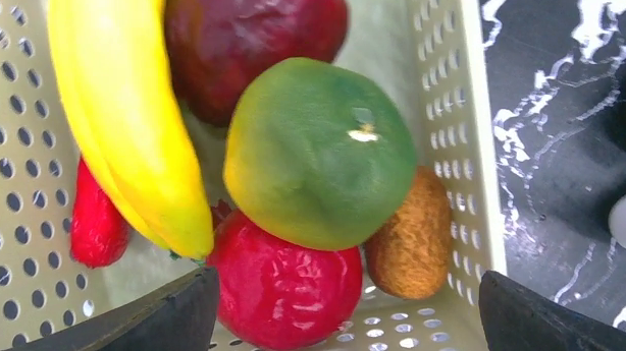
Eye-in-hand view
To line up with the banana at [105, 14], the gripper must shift left.
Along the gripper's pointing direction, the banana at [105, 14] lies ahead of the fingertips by 7.2 cm.
